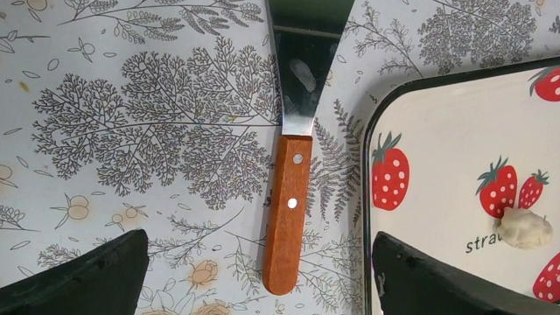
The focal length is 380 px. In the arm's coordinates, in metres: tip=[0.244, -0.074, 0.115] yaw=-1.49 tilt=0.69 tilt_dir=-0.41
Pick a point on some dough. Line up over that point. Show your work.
Dough: at (523, 229)
Where the gripper would land: (199, 177)
Offset right in the image ≈ 0.286 m
Offset up in the image ≈ -0.068 m
Image right, in the arm's axes = (cos(yaw), sin(yaw)) = (cos(-1.49), sin(-1.49)) = (0.081, -0.997)
Image up, in the arm's axes = (-sin(yaw), cos(yaw)) = (0.997, 0.081)
Move = offset right · image right + offset up · image up = 0.286 · (0.081, -0.997) + (-0.068) · (0.997, 0.081) = (-0.045, -0.291) m
New position = tip + move = (0.244, -0.074) + (-0.045, -0.291) = (0.199, -0.365) m
Distance to move = √((-0.045)² + (-0.291)²) = 0.294 m
Lined up already (within 0.02 m)? 0.294 ≥ 0.02, so no
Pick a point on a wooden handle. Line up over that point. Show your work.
Wooden handle: at (294, 146)
Where the gripper would land: (199, 177)
Offset right in the image ≈ 0.061 m
Offset up in the image ≈ 0.019 m
Image right, in the arm's axes = (cos(yaw), sin(yaw)) = (cos(-1.49), sin(-1.49)) = (0.081, -0.997)
Image up, in the arm's axes = (-sin(yaw), cos(yaw)) = (0.997, 0.081)
Move = offset right · image right + offset up · image up = 0.061 · (0.081, -0.997) + 0.019 · (0.997, 0.081) = (0.024, -0.059) m
New position = tip + move = (0.244, -0.074) + (0.024, -0.059) = (0.268, -0.133) m
Distance to move = √(0.024² + (-0.059)²) = 0.064 m
Lined up already (within 0.02 m)? 0.064 ≥ 0.02, so no
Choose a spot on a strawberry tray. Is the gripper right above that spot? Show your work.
Strawberry tray: at (490, 140)
Where the gripper would land: (199, 177)
Offset right in the image ≈ 0.253 m
Offset up in the image ≈ 0.012 m
Image right, in the arm's axes = (cos(yaw), sin(yaw)) = (cos(-1.49), sin(-1.49)) = (0.081, -0.997)
Image up, in the arm's axes = (-sin(yaw), cos(yaw)) = (0.997, 0.081)
Move = offset right · image right + offset up · image up = 0.253 · (0.081, -0.997) + 0.012 · (0.997, 0.081) = (0.032, -0.251) m
New position = tip + move = (0.244, -0.074) + (0.032, -0.251) = (0.276, -0.325) m
Distance to move = √(0.032² + (-0.251)²) = 0.253 m
Lined up (within 0.02 m)? 0.253 ≥ 0.02, so no
